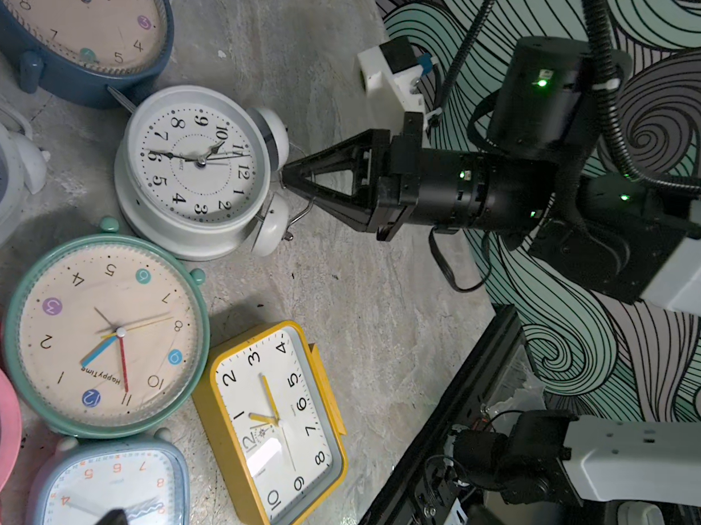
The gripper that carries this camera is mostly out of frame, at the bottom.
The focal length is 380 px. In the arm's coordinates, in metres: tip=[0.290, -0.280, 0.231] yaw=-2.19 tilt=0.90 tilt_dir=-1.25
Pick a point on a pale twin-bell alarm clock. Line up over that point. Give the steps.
Pale twin-bell alarm clock: at (200, 155)
Going straight down, the gripper lands at: (117, 442)
Error right in the picture ≈ 0.039 m
Error up in the picture ≈ 0.197 m
Picture right, in the arm's axes = (cos(yaw), sin(yaw)) = (cos(-2.19), sin(-2.19)) = (-0.580, -0.814)
Picture up, in the arm's axes = (-sin(yaw), cos(yaw)) = (0.814, -0.580)
Move = error right × picture right + error up × picture up = 0.039 × (-0.580, -0.814) + 0.197 × (0.814, -0.580) = (0.138, -0.146) m
Target = tip + move = (0.290, -0.280) + (0.138, -0.146) = (0.428, -0.426) m
Length of the move = √(0.138² + (-0.146)²) = 0.201 m
Lined up already (within 0.02 m)? 0.201 ≥ 0.02, so no
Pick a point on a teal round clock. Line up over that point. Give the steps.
Teal round clock: at (105, 319)
Going straight down, the gripper lands at: (117, 442)
Error right in the picture ≈ -0.013 m
Error up in the picture ≈ 0.074 m
Picture right, in the arm's axes = (cos(yaw), sin(yaw)) = (cos(-2.19), sin(-2.19)) = (-0.580, -0.814)
Picture up, in the arm's axes = (-sin(yaw), cos(yaw)) = (0.814, -0.580)
Move = error right × picture right + error up × picture up = -0.013 × (-0.580, -0.814) + 0.074 × (0.814, -0.580) = (0.068, -0.032) m
Target = tip + move = (0.290, -0.280) + (0.068, -0.032) = (0.358, -0.312) m
Length of the move = √(0.068² + (-0.032)²) = 0.075 m
Lined up already (within 0.02 m)? 0.075 ≥ 0.02, so no
